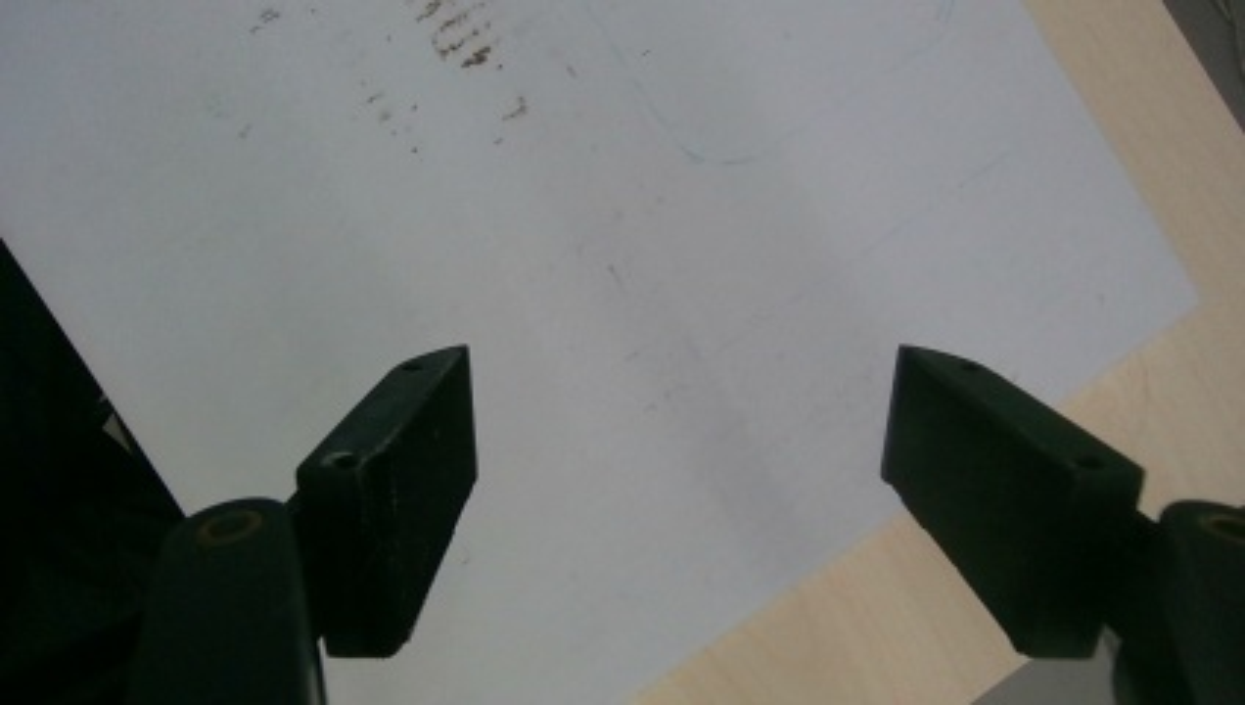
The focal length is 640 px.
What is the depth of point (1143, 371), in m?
0.348
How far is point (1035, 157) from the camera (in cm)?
33.3
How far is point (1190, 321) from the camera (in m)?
0.351
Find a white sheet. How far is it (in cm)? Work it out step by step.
Pixel: (618, 265)
Opposite edges: (77, 352), (1126, 352)
Size in the image = 1126 - 77 = 1049 px
Physical size ≈ 52.5 cm
Distance from the camera = focal length × physical size / size in the image = 640 × 52.5 / 1049 = 32.0 cm
